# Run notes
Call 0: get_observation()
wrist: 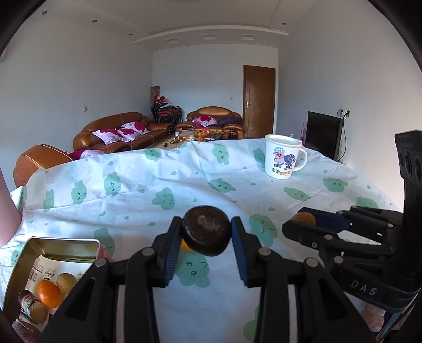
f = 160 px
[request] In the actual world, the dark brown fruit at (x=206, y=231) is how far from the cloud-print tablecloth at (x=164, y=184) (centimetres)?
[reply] around 25.1cm
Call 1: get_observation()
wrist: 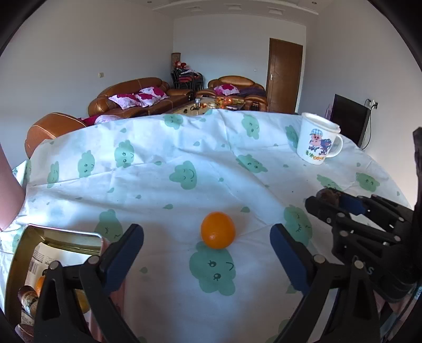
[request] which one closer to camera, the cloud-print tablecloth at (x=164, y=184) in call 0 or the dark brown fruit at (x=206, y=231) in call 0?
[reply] the dark brown fruit
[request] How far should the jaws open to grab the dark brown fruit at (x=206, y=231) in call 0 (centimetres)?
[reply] around 3.5cm
